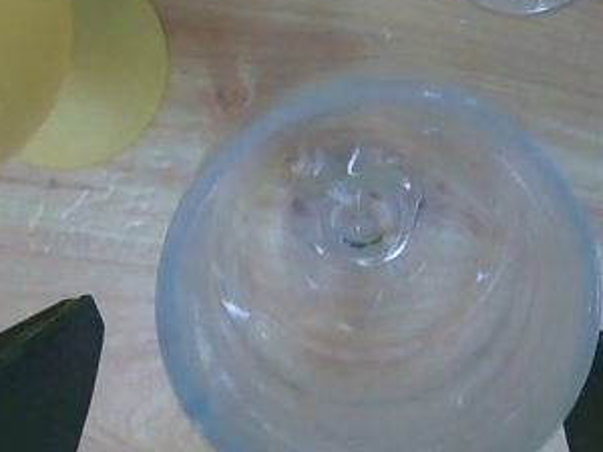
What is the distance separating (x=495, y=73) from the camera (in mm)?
270

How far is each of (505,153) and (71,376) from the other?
8.4cm

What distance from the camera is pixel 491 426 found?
0.106 metres

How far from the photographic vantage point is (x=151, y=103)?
27.6cm

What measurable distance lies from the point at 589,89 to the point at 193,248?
8.18 inches

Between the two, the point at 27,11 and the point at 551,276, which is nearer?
the point at 551,276

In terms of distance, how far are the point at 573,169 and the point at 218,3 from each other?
137 millimetres

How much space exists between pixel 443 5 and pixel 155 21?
0.324ft

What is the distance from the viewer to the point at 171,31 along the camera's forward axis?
274 millimetres

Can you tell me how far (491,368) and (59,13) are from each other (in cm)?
11.0

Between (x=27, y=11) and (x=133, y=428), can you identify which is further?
(x=133, y=428)

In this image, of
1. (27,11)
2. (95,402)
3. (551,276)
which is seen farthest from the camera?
(95,402)

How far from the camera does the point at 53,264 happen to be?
286 millimetres

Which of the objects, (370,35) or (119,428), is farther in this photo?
(119,428)

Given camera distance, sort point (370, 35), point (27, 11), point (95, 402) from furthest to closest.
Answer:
point (95, 402) → point (370, 35) → point (27, 11)

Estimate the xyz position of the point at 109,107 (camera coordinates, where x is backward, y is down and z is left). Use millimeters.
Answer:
(-276, -41, 67)

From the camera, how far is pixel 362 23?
10.64 inches

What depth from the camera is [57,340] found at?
131 millimetres

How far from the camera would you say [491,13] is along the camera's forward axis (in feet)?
0.878

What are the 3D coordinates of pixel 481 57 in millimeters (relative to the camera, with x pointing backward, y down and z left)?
(-270, -58, -62)

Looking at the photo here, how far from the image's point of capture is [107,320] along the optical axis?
0.942 ft

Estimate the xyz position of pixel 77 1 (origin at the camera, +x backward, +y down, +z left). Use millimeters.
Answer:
(-272, -77, 77)

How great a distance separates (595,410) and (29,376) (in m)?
0.089
